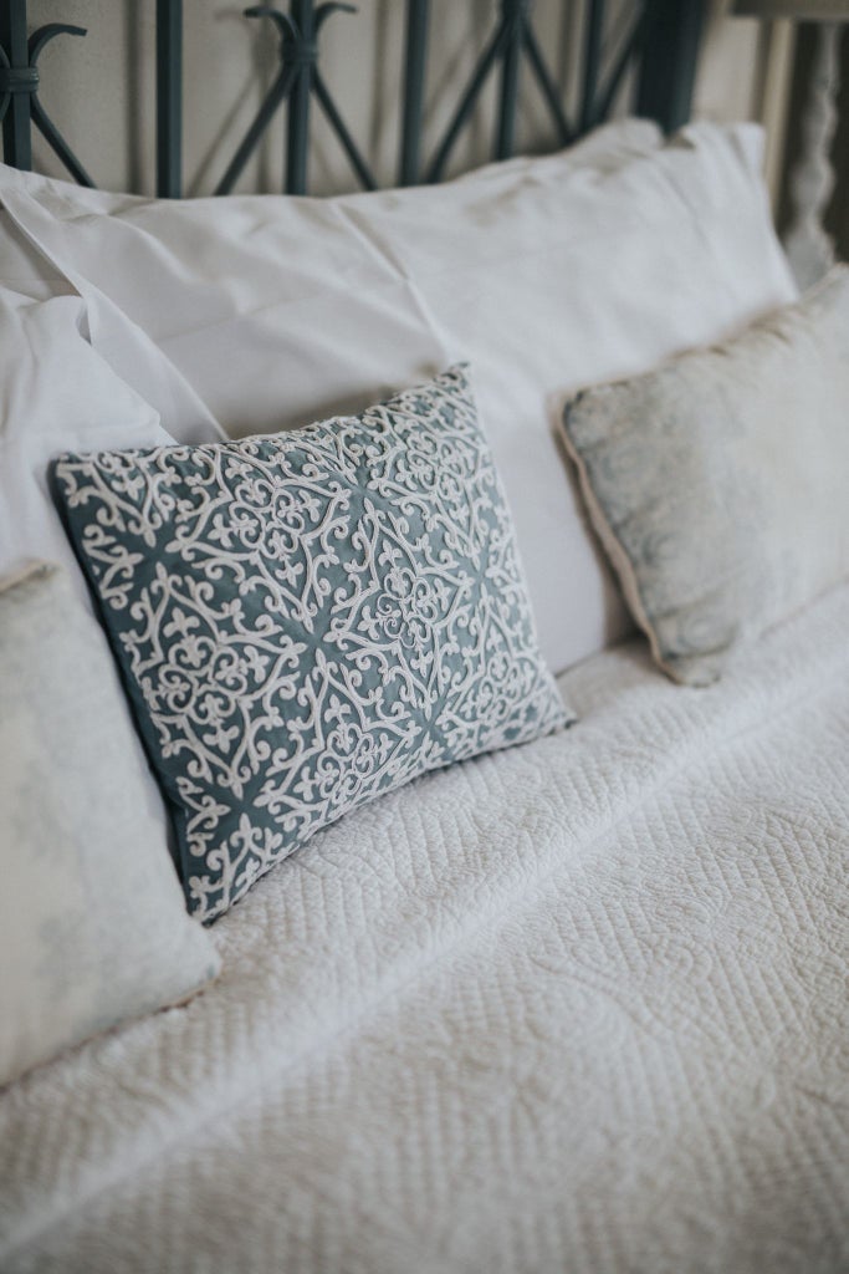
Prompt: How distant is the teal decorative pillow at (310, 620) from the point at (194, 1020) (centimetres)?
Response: 36.1 cm

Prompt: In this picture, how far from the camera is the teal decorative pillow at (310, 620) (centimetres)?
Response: The depth is 159.4 cm.

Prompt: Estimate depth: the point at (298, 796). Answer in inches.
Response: 62.4 in, roughly.

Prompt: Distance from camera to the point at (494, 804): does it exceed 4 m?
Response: No

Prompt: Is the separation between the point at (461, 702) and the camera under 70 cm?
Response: No

